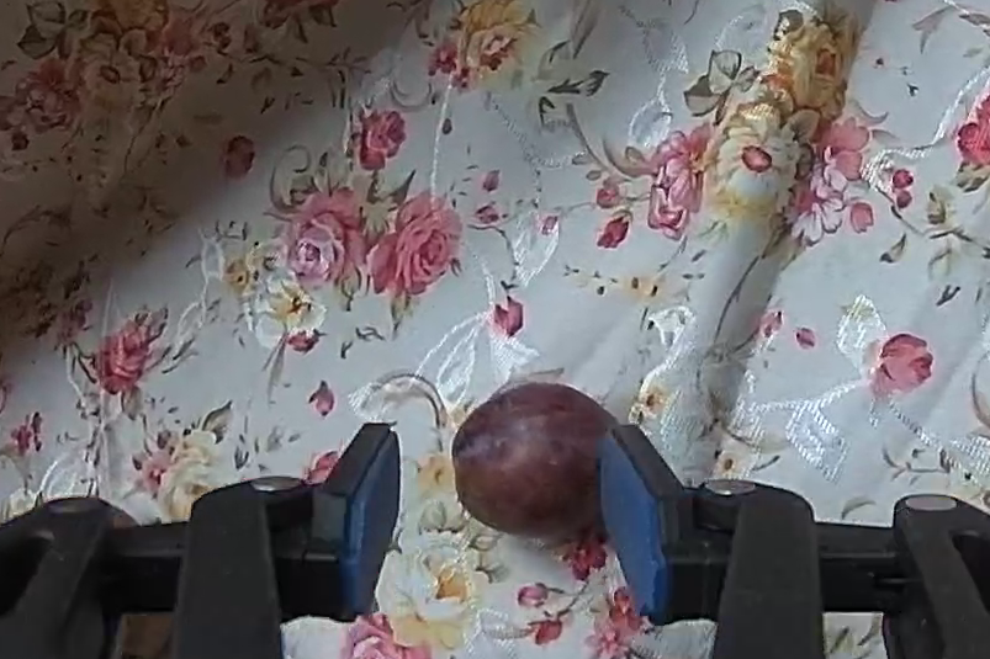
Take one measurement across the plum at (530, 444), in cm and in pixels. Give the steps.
Real size ≈ 3.4 cm
Edge pixels: (516, 535), (541, 382)
Size in the image = √((541 - 516)² + (535 - 382)²) = 155 px
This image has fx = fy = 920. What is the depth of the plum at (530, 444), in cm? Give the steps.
Distance = focal length · real size / size in the image = 920 · 3.4 / 155 = 20.2 cm
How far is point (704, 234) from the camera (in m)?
0.207
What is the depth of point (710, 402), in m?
0.200
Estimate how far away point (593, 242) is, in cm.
22.9
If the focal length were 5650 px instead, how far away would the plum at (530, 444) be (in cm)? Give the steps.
Distance = focal length · real size / size in the image = 5650 · 3.4 / 155 = 123.9 cm
